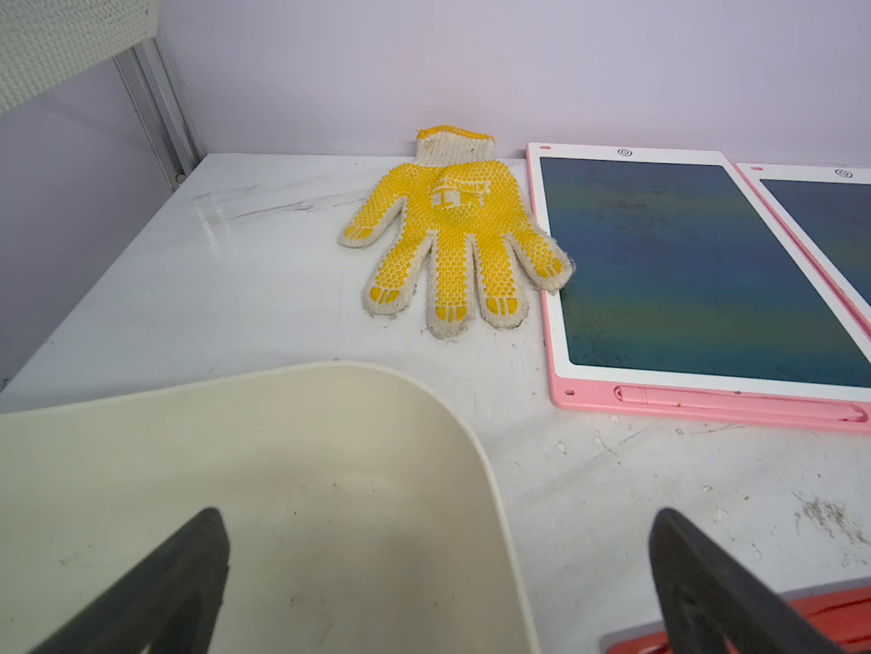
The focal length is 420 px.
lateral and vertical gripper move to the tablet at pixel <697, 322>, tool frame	right: 0.15 meters; down: 0.04 meters
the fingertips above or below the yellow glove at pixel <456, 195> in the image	below
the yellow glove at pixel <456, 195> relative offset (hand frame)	right: 0.01 meters; up: 0.00 meters; forward: 0.28 meters
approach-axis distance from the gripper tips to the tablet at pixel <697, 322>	0.16 meters
